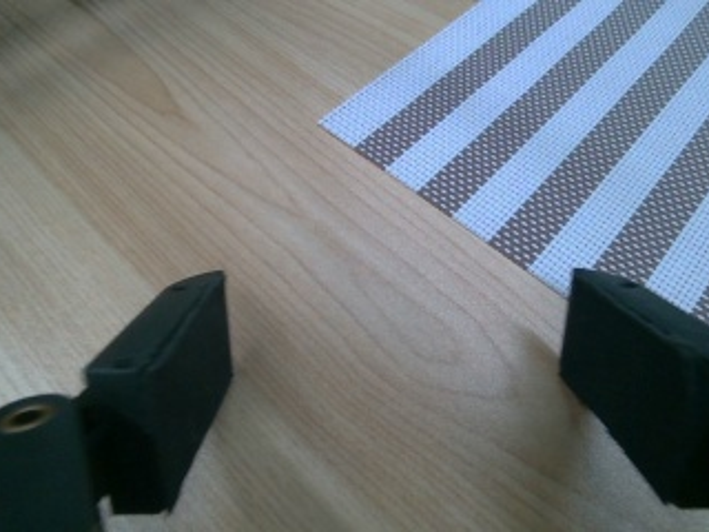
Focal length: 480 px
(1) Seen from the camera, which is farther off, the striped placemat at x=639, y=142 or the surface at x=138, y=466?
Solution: striped placemat at x=639, y=142
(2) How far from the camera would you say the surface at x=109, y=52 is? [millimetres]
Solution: 155
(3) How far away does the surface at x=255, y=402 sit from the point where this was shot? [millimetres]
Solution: 99
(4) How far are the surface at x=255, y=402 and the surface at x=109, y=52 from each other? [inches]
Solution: 5.0
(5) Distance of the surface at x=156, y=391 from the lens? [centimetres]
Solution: 6.1
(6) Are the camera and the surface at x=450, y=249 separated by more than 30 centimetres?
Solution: no
